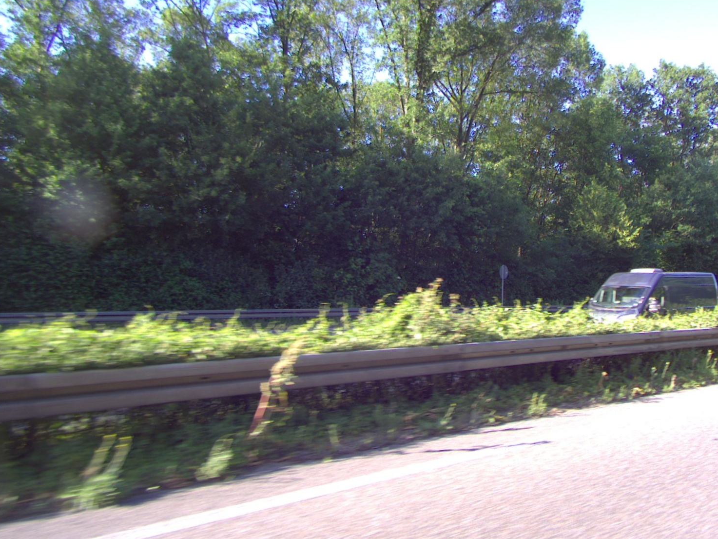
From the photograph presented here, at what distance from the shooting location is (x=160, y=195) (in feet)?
62.8

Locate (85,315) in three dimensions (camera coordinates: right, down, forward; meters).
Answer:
(-9.09, 1.49, 16.71)

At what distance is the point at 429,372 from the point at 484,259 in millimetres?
24882

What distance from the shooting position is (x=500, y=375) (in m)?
6.17

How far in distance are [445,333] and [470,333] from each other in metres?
0.46

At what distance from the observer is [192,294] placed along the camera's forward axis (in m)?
20.3

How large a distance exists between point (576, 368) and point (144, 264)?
17367mm

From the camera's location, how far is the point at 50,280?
17938 mm

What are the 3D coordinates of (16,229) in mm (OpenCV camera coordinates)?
(-12022, -1342, 17954)

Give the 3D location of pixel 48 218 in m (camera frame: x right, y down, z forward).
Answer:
(-11.19, -1.77, 18.38)

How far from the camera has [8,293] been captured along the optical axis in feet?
57.4

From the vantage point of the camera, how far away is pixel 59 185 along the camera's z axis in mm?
18622

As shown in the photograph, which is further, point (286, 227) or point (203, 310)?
point (286, 227)

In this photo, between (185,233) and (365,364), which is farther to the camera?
(185,233)

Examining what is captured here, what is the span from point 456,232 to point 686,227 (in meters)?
22.9

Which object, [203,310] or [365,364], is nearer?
[365,364]

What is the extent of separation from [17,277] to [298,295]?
33.9 feet

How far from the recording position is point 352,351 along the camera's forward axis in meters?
4.74

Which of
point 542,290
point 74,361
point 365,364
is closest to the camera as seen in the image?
point 74,361

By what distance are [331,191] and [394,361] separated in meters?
19.7

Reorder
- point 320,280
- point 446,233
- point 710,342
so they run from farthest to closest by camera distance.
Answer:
point 446,233
point 320,280
point 710,342

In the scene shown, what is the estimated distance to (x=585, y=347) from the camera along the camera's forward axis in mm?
6530

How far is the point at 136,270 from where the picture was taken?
1939 centimetres
